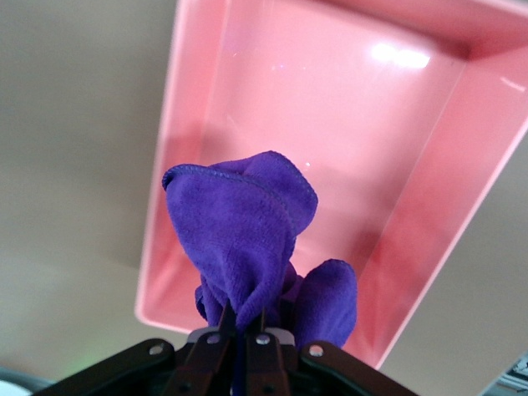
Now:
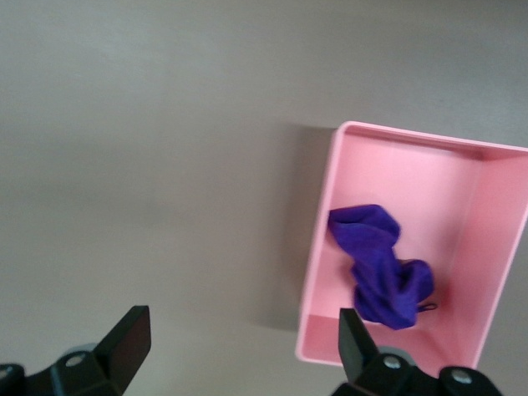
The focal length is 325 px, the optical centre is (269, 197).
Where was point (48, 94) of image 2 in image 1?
out of view
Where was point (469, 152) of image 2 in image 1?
[451, 44]
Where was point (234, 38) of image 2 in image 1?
out of view
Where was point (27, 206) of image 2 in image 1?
out of view
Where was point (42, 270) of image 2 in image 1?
out of view
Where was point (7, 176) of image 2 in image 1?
out of view
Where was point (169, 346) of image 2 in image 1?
[3, 276]
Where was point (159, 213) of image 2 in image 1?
out of view
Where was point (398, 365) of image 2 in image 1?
on the gripper
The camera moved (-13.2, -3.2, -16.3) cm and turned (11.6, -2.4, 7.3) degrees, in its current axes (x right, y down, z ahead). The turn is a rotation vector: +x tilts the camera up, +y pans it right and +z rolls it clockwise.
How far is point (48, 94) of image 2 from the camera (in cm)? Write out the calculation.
Match in image 1: out of view, so can't triangulate
Estimated depth ≈ 46.7 cm
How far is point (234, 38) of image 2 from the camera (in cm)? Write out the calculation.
Match in image 1: out of view, so can't triangulate
Estimated depth ≈ 44.1 cm
